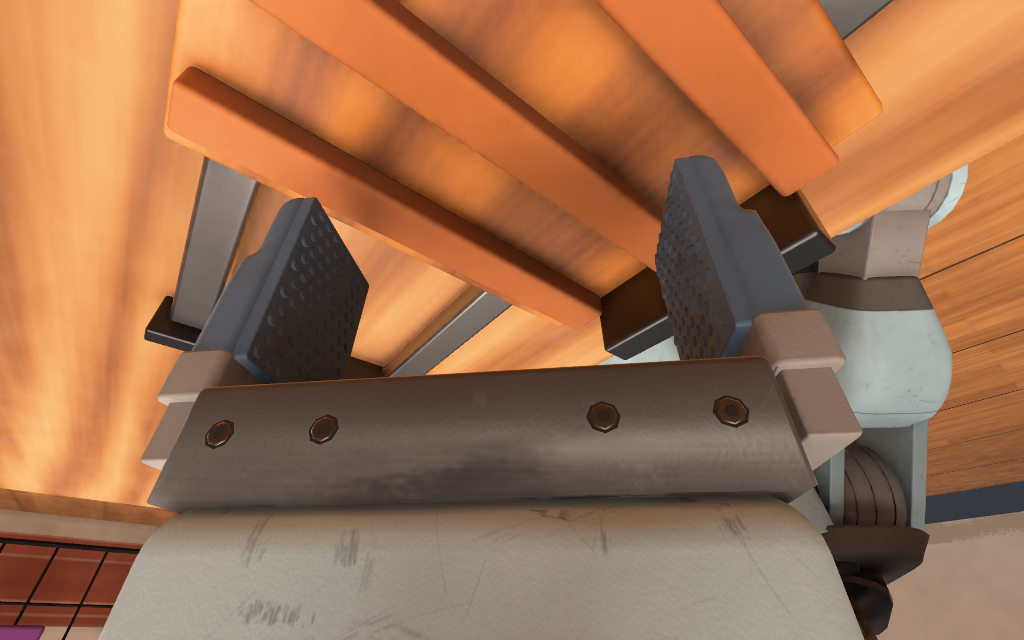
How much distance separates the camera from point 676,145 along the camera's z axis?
14.3 cm

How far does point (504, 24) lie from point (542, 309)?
0.111m

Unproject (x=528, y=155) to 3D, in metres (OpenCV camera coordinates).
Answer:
(0.005, -0.051, 0.133)

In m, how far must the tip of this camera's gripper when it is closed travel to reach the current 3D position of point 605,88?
0.053

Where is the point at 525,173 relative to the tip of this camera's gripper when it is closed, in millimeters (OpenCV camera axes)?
(8, -21, 10)

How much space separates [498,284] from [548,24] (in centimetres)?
9.4

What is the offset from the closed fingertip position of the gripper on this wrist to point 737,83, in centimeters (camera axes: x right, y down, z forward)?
(6.4, -3.7, -1.3)

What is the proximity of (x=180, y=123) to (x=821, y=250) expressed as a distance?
0.658ft

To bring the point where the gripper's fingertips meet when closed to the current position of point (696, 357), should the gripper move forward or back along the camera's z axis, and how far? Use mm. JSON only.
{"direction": "back", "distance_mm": 28}

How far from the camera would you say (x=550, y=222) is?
0.170 m

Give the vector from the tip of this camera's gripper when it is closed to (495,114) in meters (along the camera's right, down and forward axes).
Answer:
(-0.001, -0.032, -0.006)

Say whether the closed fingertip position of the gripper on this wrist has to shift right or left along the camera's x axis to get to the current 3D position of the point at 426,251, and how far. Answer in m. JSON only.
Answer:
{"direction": "left", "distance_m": 0.029}

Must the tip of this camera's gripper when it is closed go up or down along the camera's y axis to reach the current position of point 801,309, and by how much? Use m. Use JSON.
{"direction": "down", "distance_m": 0.025}

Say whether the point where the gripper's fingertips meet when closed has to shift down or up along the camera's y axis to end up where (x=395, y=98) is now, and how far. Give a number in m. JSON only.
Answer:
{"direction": "up", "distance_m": 0.041}

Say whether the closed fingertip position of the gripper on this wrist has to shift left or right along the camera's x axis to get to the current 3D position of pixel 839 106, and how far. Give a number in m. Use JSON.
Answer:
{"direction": "right", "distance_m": 0.105}

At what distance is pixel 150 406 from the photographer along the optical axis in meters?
0.442

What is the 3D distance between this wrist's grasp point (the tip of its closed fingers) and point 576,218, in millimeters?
38

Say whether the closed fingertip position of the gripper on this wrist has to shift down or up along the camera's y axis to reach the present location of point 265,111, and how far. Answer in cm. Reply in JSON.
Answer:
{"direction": "up", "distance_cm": 3.7}

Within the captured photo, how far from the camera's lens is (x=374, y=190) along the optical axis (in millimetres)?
145

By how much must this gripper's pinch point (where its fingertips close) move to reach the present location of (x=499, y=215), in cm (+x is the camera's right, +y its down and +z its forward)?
(-0.1, -1.4, 3.9)
